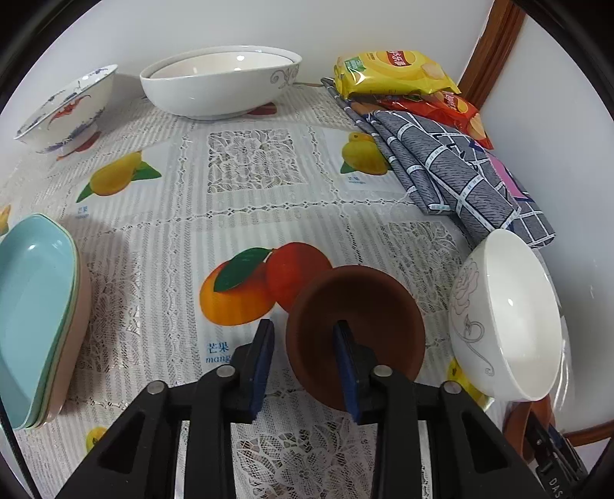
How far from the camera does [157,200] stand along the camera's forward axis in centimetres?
15.2

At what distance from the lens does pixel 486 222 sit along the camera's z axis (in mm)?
140

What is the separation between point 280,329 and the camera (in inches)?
5.02

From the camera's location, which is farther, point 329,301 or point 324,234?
point 324,234

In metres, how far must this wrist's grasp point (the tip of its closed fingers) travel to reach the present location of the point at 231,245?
0.068

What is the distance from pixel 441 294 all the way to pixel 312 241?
10.7cm

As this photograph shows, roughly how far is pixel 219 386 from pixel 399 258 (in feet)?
0.478

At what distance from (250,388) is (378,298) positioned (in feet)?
0.264

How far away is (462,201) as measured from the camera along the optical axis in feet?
0.506

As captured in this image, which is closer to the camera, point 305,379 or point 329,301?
point 305,379

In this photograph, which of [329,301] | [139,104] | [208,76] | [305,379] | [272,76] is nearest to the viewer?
[305,379]

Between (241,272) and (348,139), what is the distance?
18.1 cm

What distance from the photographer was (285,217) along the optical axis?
0.163m

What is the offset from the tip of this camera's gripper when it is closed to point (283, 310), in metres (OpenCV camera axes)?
(-0.011, -0.010, 0.002)

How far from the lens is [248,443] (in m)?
0.095

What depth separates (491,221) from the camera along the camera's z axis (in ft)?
0.444

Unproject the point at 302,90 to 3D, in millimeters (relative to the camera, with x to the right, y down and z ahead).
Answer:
(-1, -273, 290)

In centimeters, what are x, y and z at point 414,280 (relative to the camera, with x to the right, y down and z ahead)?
(8.1, 0.9, 15.8)

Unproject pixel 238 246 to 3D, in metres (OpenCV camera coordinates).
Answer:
(-0.041, -0.013, 0.146)

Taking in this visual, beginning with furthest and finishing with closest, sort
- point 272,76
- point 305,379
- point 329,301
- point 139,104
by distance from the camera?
point 139,104 → point 272,76 → point 329,301 → point 305,379

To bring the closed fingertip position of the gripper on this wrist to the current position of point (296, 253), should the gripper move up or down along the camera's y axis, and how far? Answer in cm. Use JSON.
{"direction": "up", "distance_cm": 4.3}

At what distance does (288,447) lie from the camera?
0.319 feet

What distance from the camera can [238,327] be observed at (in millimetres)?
123

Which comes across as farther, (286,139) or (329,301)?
(286,139)

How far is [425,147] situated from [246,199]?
16.1 cm

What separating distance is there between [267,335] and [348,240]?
9.0 cm

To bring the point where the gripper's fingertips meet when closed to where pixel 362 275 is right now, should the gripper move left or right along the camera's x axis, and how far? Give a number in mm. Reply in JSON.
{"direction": "right", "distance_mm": 30}
